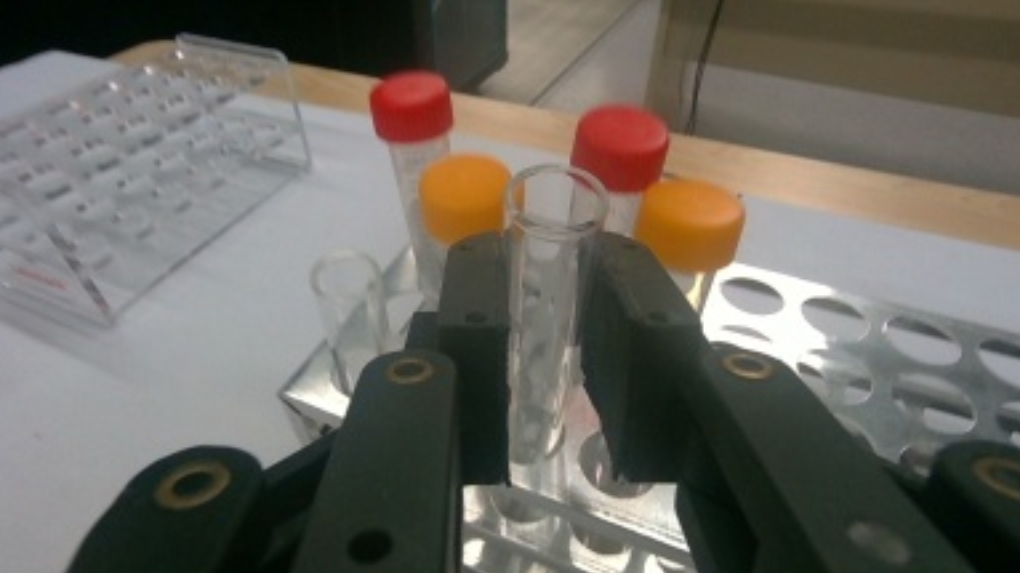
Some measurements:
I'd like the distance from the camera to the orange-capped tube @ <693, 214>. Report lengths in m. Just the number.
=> 0.114
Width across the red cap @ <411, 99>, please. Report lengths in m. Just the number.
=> 0.020
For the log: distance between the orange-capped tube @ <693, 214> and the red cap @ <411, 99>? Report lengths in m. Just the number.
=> 0.075
